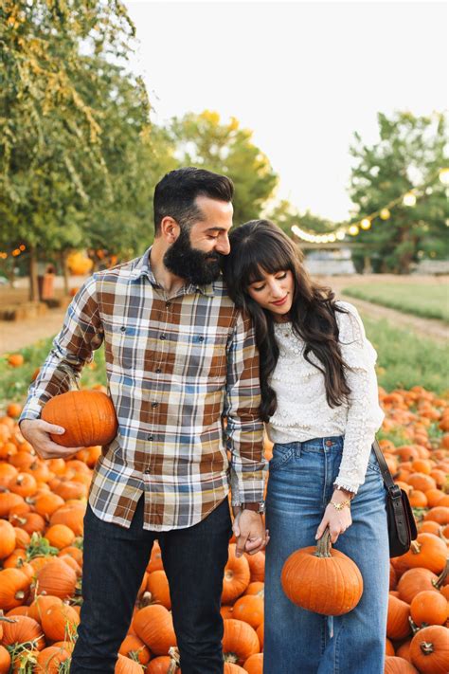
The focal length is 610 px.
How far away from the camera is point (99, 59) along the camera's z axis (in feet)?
23.9

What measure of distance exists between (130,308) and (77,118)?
397 cm

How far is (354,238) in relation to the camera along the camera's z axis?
5694 cm

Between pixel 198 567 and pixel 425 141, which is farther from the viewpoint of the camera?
pixel 425 141

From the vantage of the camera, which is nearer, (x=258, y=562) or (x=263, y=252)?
(x=263, y=252)

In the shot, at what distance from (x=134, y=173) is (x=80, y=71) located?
15.8 ft

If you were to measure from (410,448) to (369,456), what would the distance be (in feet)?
10.1

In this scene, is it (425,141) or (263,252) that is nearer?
(263,252)

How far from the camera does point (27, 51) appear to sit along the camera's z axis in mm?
3982

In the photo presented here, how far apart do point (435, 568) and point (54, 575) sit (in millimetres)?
1963

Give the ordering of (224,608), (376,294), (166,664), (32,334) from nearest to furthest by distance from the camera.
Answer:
(166,664)
(224,608)
(32,334)
(376,294)

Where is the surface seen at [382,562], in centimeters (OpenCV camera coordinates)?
(57, 82, 222)

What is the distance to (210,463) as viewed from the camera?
2.22m

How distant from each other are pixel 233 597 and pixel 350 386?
1507 millimetres

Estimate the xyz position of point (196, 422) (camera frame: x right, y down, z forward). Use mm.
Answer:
(-100, 305, 2184)

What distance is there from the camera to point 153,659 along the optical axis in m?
2.65

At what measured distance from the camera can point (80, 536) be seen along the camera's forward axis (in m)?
3.68

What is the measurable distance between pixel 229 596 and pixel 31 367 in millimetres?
6247

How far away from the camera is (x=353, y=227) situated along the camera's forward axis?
2817 centimetres

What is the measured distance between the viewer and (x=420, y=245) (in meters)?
52.2

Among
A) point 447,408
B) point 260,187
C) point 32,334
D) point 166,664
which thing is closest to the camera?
point 166,664

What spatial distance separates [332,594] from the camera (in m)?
2.03

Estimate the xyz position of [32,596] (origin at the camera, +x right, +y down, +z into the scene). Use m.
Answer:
(-0.97, 1.31, 3.08)
